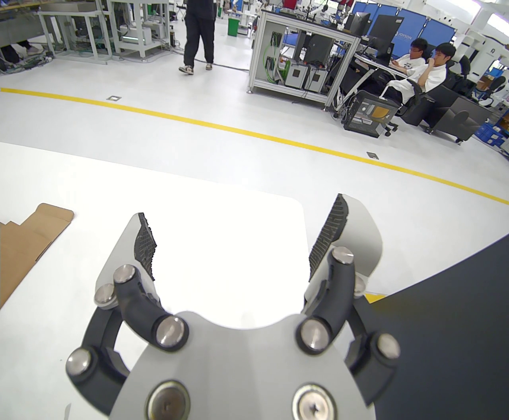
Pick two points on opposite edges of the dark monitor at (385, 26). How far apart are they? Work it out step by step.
Physical span ≈ 23.0 cm
Edge pixels: (380, 38), (391, 16)
Span in pixels = √((391 − 380)² + (38 − 16)²) = 25 px
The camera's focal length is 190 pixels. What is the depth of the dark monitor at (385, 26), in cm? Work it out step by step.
Depth = focal length × physical span / span in pixels = 190 × 23.0 / 25 = 174.8 cm
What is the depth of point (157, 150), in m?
1.55
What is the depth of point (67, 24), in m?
2.77
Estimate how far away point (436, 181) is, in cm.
194.7
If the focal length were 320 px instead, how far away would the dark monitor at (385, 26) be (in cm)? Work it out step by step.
Depth = focal length × physical span / span in pixels = 320 × 23.0 / 25 = 294.4 cm
